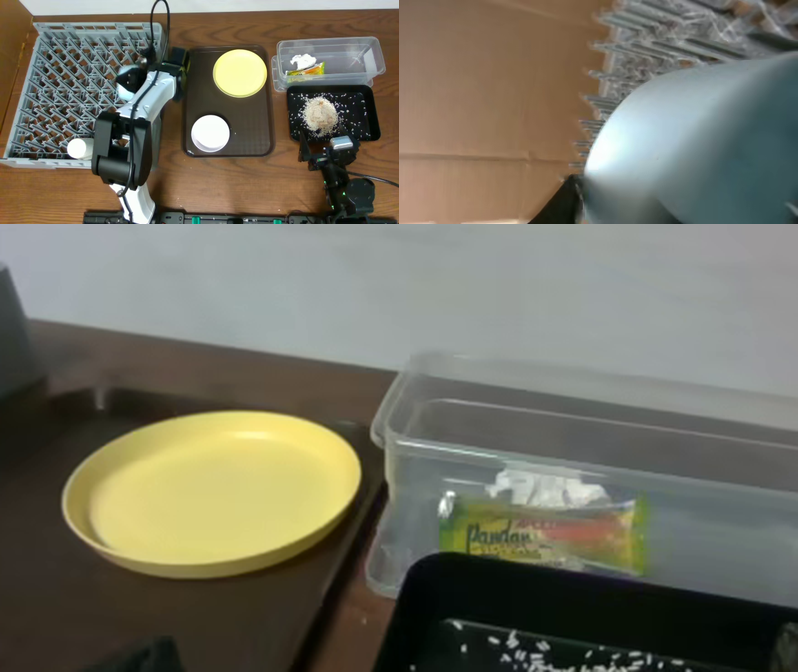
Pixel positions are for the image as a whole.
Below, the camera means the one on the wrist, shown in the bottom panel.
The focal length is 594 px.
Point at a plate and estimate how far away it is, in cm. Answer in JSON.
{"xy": [214, 490], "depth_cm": 40.3}
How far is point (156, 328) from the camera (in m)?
0.655
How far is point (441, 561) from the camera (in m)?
0.308
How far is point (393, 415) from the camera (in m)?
0.316
